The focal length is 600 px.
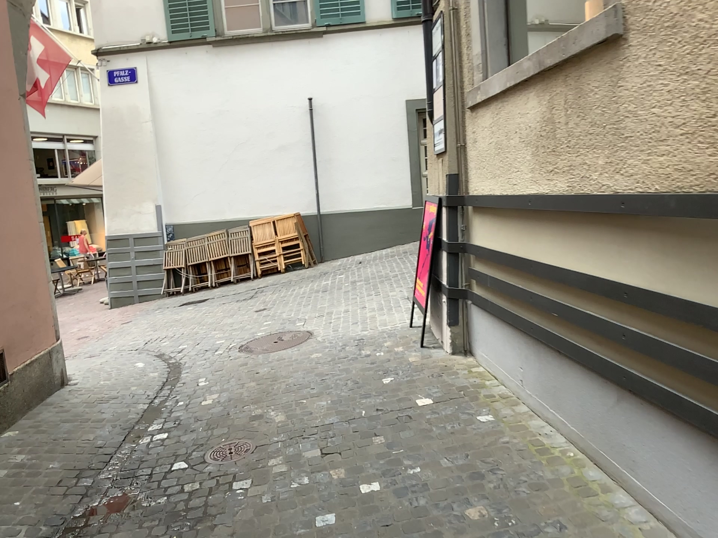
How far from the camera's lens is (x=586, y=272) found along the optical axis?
2834 mm

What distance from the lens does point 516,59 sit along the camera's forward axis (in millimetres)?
3881

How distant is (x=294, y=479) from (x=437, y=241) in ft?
7.86

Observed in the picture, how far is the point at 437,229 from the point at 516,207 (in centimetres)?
122

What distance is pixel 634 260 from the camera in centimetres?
244

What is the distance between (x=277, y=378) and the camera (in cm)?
472

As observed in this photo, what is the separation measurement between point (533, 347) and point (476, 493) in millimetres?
1067

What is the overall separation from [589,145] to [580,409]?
4.17 ft

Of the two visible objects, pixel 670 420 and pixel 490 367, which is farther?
pixel 490 367

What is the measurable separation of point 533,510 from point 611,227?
1.26m

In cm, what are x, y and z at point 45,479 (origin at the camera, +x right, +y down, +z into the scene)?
(-171, 116, 331)

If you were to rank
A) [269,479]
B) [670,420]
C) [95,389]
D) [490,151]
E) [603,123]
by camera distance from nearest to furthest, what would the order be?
[670,420] → [603,123] → [269,479] → [490,151] → [95,389]

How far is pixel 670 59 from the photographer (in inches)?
83.0

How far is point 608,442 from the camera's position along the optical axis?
2697mm

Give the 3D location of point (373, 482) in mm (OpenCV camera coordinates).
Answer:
(99, 1046, 2932)

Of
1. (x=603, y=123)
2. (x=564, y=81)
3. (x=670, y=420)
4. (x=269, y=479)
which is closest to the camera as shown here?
(x=670, y=420)

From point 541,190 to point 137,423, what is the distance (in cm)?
302

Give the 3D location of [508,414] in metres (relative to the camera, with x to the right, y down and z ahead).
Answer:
(0.90, 0.85, 3.48)

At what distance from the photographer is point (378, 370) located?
4.55 m

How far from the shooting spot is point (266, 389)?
14.8 ft

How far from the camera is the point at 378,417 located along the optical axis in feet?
12.1

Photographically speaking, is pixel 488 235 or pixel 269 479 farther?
pixel 488 235

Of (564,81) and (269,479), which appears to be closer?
(564,81)
